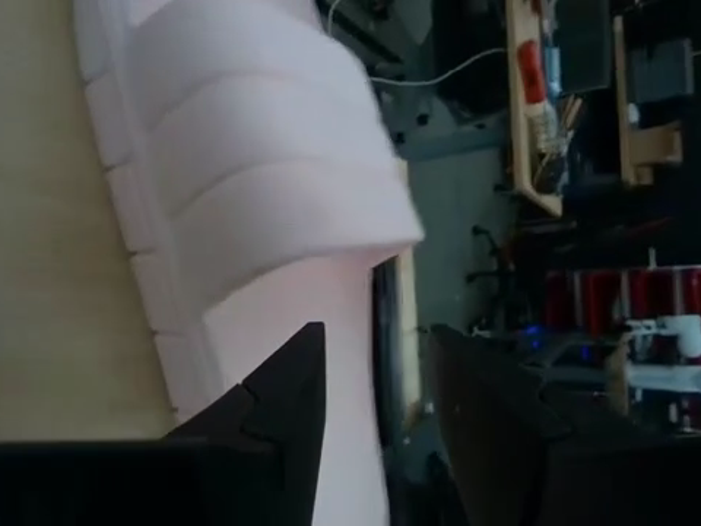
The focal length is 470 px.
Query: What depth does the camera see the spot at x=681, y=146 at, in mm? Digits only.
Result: 3400
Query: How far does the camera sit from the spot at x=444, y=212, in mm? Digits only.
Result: 3002
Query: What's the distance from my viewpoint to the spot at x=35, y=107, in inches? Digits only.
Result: 9.6
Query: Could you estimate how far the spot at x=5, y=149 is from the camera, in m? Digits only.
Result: 0.230
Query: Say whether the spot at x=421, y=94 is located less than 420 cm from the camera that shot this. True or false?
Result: True
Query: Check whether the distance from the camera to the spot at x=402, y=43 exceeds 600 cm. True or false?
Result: False
